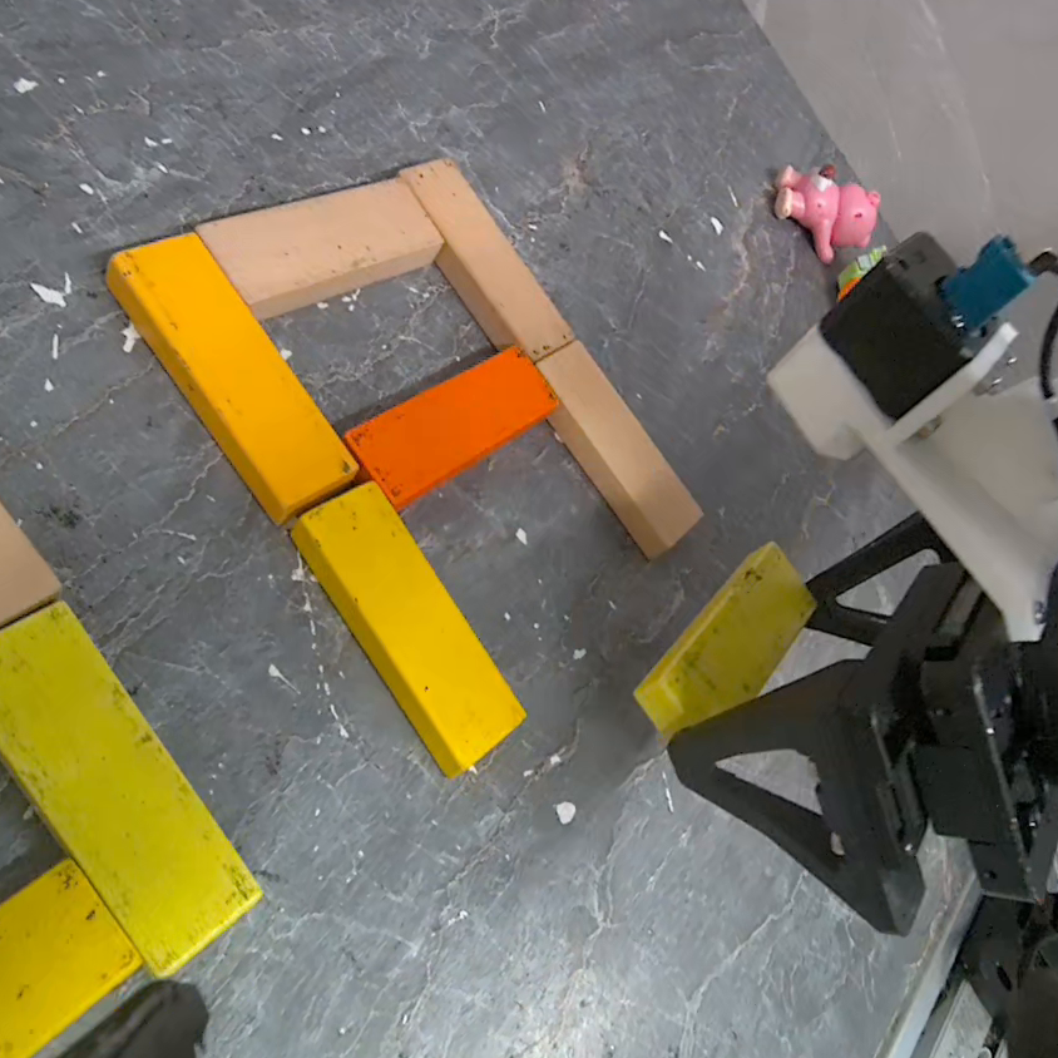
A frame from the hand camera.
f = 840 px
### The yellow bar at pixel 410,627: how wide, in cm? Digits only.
3.2

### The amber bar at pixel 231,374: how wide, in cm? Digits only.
3.2

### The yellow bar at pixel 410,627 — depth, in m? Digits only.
0.267

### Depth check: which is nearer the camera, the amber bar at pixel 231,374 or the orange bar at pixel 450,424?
amber bar

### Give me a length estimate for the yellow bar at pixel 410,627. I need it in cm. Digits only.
9.0

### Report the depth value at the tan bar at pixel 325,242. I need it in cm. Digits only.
30.3

